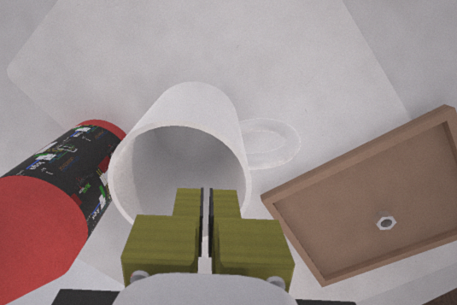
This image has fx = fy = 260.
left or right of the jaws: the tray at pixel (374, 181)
Right, judging by the image.

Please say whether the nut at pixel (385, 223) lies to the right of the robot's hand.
yes

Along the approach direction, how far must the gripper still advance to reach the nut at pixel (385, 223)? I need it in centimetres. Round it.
Something like 11 centimetres.

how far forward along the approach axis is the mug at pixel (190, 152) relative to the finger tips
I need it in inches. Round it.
Roughly 5 inches ahead of the tips.

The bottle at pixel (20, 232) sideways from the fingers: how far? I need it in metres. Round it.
Just about 0.09 metres to the left.

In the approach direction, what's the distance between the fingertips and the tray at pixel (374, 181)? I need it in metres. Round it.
0.12 metres or so.

